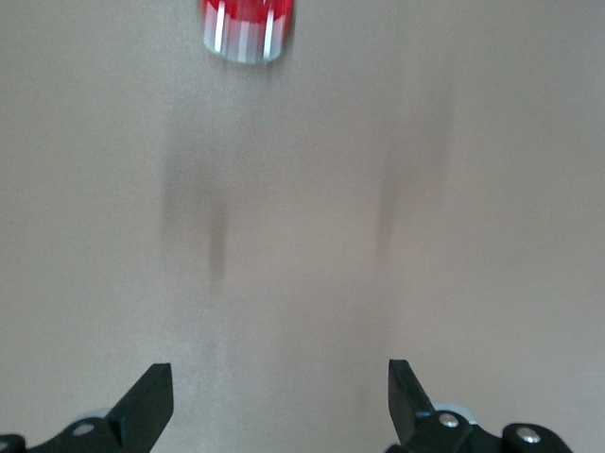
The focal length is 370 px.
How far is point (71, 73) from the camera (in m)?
0.18
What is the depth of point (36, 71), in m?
0.18
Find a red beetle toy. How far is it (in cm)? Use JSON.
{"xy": [246, 29], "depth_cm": 19.4}
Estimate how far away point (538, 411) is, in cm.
25.3
